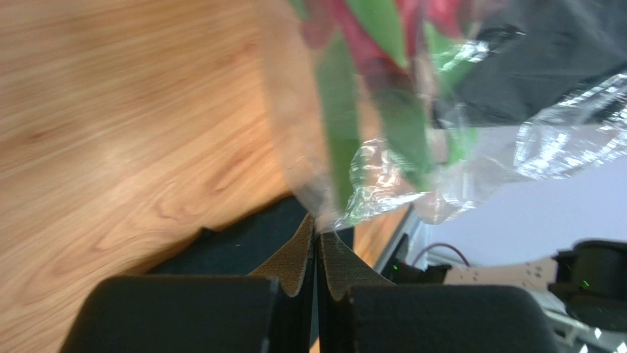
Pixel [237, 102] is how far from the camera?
roughly 24.2cm
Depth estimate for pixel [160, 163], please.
roughly 20.0cm
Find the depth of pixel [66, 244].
roughly 16.6cm
